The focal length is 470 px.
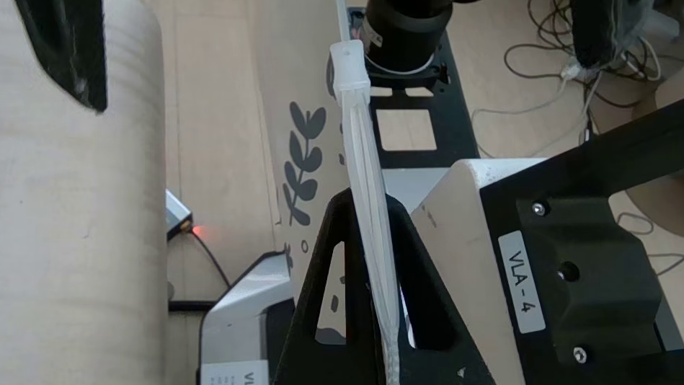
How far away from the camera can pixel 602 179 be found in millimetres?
183

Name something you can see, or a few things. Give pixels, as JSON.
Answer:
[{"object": "white slider", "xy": [349, 74]}]

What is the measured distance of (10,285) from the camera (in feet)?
0.70

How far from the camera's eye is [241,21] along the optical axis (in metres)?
1.31

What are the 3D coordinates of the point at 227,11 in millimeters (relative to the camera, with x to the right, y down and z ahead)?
(-314, -493, 1310)

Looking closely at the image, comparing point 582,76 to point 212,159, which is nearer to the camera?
point 212,159

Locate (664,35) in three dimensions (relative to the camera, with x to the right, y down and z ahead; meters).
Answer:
(1.130, -0.548, 1.722)

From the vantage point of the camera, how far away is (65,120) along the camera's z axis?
25.9 cm

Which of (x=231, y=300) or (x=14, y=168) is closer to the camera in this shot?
(x=14, y=168)

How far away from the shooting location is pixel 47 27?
8.6 cm

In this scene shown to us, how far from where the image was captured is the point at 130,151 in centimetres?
26.8

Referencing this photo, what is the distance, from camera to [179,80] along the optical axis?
1.17 meters

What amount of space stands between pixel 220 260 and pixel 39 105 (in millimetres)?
757

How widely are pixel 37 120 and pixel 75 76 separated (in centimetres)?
20.7

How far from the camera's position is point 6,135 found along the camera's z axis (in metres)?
0.25

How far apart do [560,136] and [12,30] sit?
139.9 centimetres

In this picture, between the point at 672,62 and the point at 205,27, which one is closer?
the point at 205,27

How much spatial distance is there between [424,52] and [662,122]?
1.163ft
